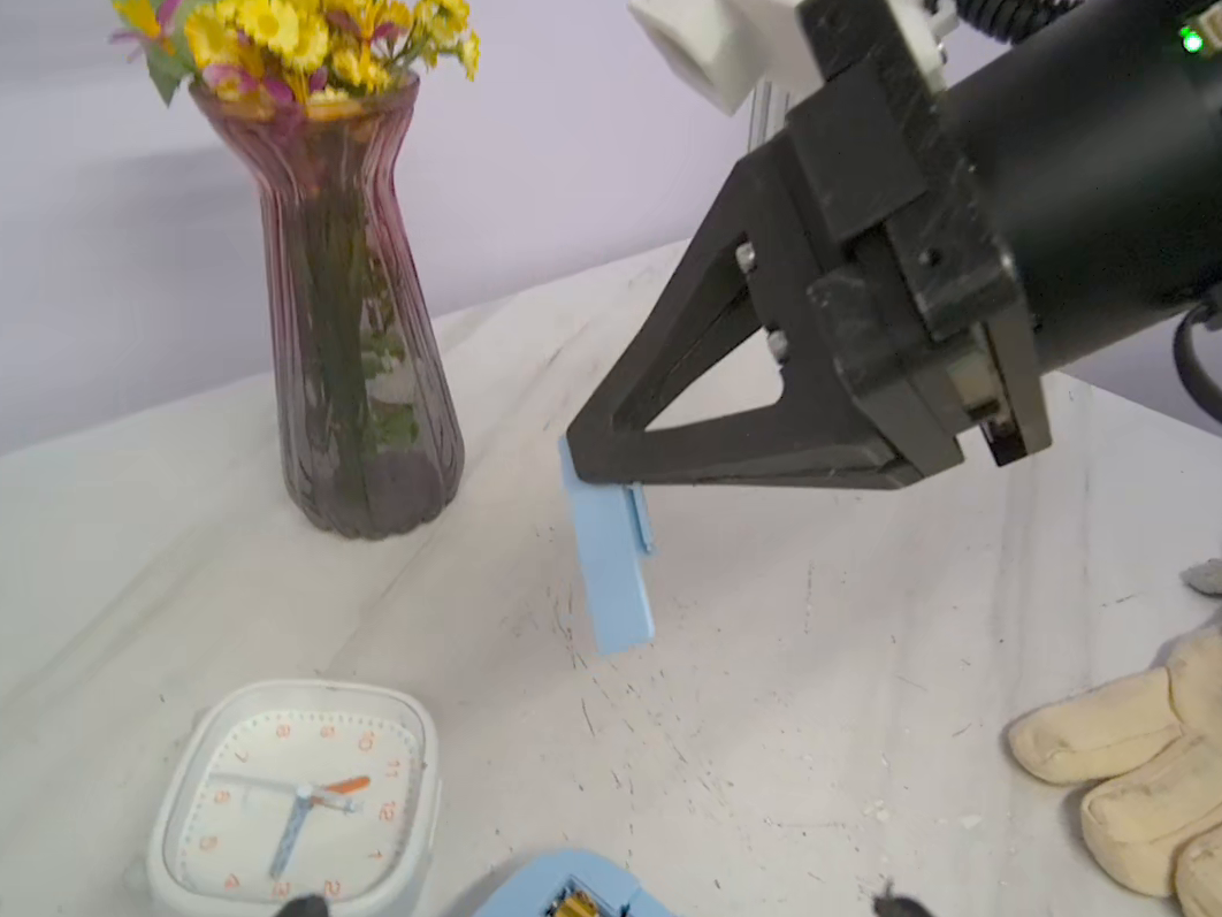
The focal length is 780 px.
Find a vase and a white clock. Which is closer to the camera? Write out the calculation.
Vase: at (364, 402), depth: about 39.6 cm
White clock: at (302, 794), depth: about 27.7 cm
Depths: 27.7 < 39.6
Closer: white clock
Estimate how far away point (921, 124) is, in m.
0.119
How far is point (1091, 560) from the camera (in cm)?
44.6
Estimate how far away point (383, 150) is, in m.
0.353
